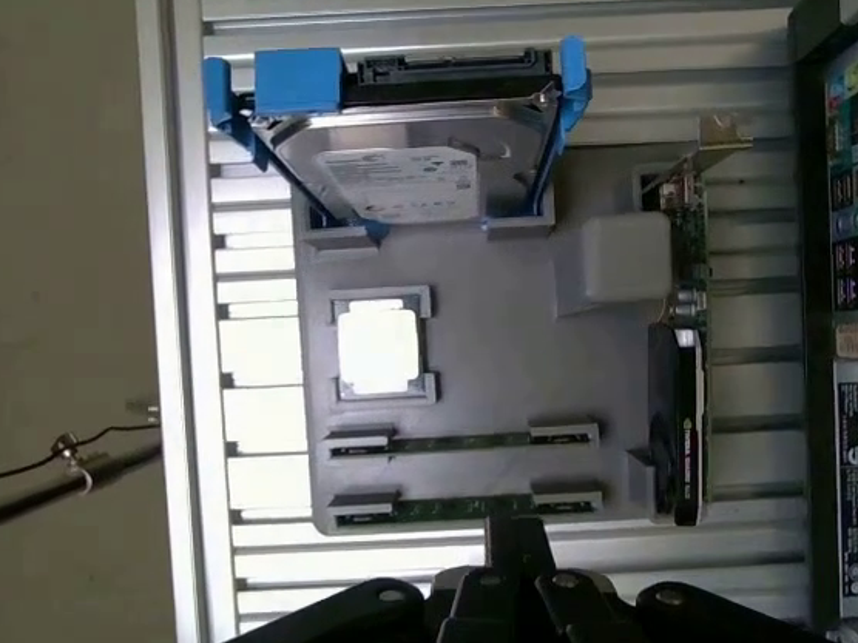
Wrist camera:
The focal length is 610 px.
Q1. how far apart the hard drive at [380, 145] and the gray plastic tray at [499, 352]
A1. 152 mm

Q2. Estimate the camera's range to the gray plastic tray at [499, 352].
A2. 336 mm

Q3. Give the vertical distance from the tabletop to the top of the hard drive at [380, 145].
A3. 167 mm

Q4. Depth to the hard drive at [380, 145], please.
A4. 211 mm

